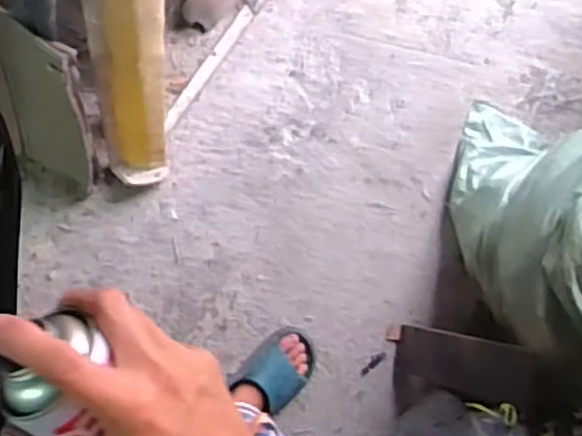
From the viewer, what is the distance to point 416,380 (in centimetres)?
146.2

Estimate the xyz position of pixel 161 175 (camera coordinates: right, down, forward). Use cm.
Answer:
(-26.4, -8.7, 142.4)

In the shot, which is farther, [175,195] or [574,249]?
[175,195]

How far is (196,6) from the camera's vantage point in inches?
57.25

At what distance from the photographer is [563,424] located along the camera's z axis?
1.108m

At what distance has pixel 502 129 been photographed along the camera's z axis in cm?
154.7

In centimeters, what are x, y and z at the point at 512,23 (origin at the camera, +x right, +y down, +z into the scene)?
(45.2, -40.5, 154.3)

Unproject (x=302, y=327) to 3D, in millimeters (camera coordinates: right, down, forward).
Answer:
(19, 227, 1500)

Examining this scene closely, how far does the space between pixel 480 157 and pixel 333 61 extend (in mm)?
355

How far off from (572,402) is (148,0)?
2.844ft

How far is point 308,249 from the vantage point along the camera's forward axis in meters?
1.504

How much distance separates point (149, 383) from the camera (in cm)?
33.6

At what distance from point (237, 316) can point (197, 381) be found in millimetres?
1139

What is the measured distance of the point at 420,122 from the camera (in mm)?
1526

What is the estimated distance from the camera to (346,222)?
151.7cm

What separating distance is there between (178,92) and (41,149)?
0.305 meters

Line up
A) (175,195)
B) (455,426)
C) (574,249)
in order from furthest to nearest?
1. (175,195)
2. (455,426)
3. (574,249)

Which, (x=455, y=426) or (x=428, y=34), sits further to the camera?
(x=428, y=34)

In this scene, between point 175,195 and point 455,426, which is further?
point 175,195

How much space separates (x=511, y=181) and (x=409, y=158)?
225mm

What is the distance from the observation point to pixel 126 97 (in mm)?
1194

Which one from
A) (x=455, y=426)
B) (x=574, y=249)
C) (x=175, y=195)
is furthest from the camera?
(x=175, y=195)

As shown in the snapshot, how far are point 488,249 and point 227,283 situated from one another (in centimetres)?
51.2
